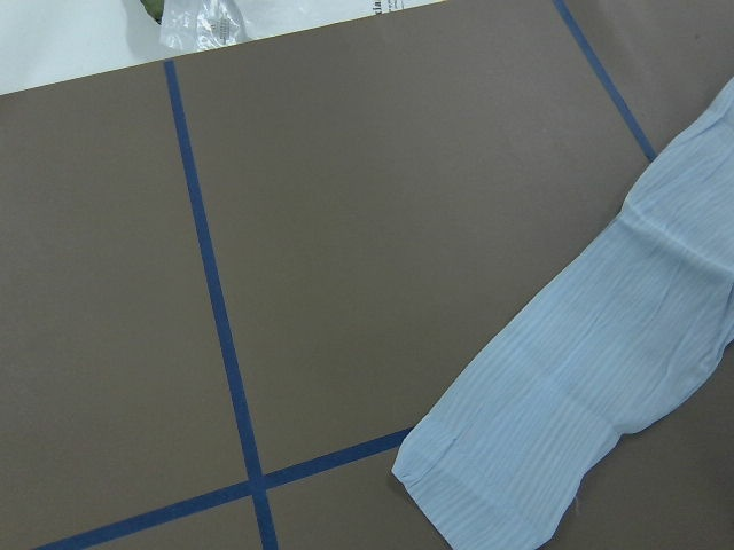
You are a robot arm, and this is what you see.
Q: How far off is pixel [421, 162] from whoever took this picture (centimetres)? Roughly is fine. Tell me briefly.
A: Pixel [421, 162] is at a depth of 47 centimetres.
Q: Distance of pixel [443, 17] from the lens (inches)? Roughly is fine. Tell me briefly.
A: From the lens, pixel [443, 17] is about 21 inches away.
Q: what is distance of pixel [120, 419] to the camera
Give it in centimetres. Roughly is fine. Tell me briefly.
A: In camera coordinates, pixel [120, 419] has a depth of 38 centimetres.
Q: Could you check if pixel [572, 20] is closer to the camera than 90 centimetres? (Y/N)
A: Y
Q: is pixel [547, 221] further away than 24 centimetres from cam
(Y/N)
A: Y
